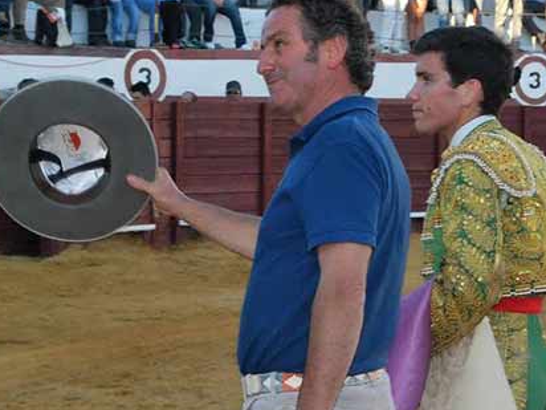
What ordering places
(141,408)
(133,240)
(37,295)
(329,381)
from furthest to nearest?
(133,240), (37,295), (141,408), (329,381)

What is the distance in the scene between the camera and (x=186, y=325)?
356 inches

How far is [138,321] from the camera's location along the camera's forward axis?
916cm

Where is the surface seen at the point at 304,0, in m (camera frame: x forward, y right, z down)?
(2.52, 0.05, -0.32)

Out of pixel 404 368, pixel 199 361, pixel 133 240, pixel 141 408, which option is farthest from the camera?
pixel 133 240

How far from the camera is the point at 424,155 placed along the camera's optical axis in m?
14.4

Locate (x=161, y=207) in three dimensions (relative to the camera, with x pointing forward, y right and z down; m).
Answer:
(3.14, -0.22, 0.01)

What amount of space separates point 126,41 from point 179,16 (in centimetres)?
68

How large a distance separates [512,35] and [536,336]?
13.8 meters

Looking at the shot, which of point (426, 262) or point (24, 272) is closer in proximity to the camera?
point (426, 262)

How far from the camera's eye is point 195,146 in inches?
505

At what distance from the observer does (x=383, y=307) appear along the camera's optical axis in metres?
2.52

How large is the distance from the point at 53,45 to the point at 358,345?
10.7 metres

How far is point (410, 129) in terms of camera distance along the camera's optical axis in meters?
14.2

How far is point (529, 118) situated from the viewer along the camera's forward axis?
14903 mm

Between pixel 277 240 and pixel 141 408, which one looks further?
pixel 141 408

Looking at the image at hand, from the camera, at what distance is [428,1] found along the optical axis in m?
16.1

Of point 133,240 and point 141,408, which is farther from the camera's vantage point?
point 133,240

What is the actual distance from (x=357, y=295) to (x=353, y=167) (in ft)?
0.62

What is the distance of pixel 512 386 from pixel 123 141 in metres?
0.90

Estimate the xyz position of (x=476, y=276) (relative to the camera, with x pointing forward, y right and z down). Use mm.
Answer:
(2883, 368, 130)

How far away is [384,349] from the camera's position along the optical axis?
2.54 m

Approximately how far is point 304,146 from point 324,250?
0.20m
